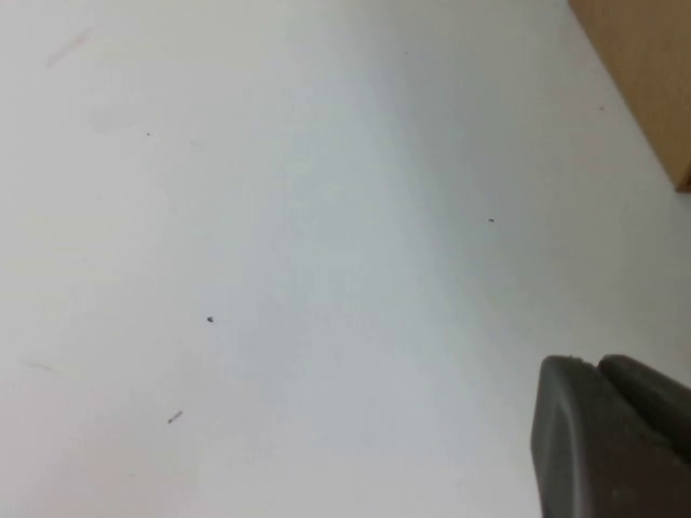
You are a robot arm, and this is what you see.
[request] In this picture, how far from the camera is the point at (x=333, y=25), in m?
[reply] Close to 0.477m.
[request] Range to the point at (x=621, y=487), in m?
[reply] 0.075m, roughly.
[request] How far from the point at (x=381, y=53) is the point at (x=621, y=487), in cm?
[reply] Somewhere around 41.4cm.
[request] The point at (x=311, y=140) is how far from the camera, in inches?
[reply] It's about 14.8in away.
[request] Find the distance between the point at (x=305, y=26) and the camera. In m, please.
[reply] 0.477m from the camera.
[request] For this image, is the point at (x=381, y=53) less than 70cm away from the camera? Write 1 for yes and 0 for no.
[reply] 1
